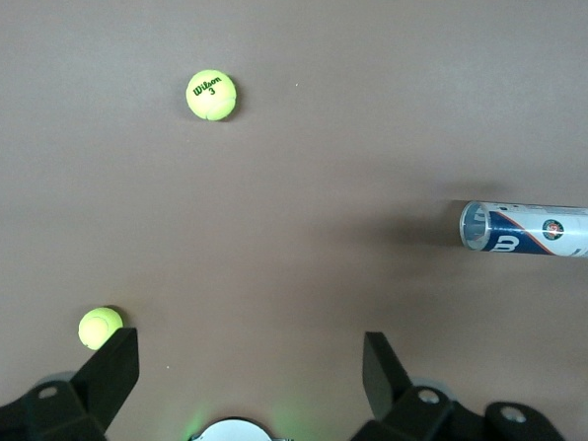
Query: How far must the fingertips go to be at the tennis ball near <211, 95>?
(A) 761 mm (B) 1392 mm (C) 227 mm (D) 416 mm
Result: D
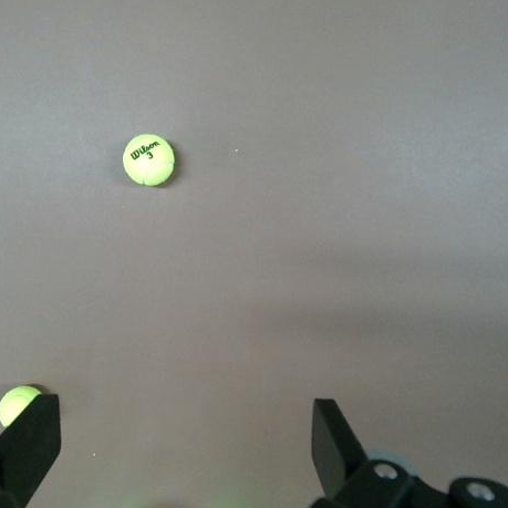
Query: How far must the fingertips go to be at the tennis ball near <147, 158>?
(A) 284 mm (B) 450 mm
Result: B
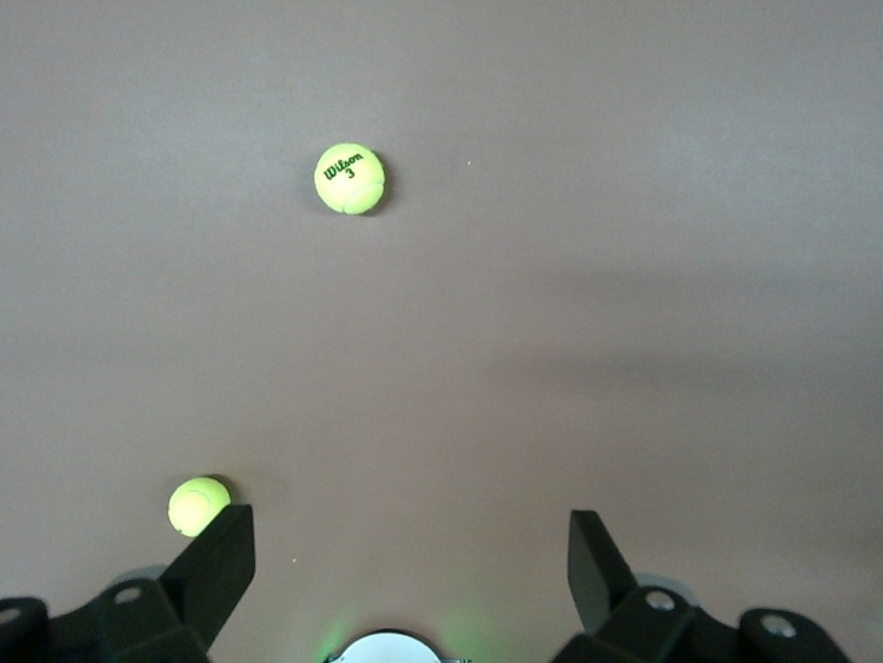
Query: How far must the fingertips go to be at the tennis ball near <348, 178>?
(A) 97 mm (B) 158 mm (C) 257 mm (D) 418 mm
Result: D
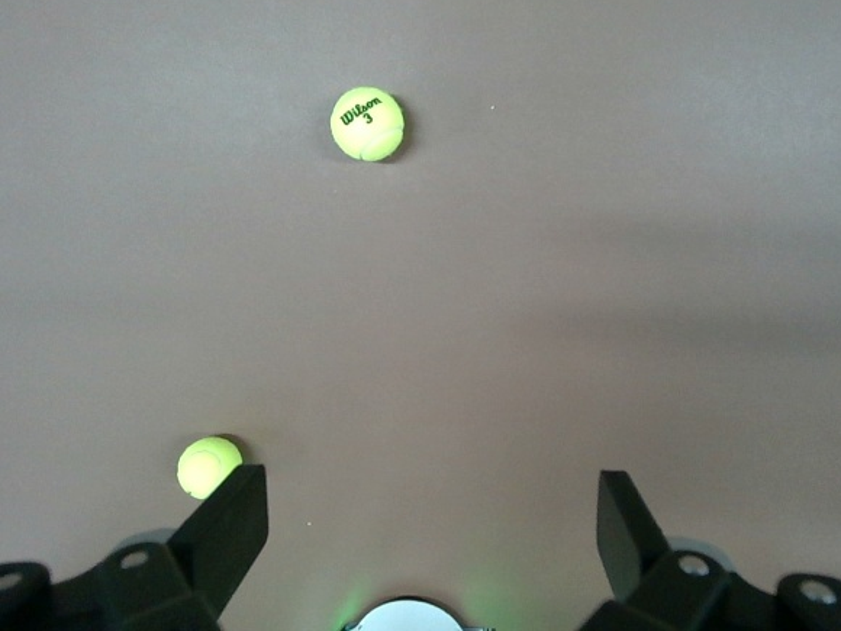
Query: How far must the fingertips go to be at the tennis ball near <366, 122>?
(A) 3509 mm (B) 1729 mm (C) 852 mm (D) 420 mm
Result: D
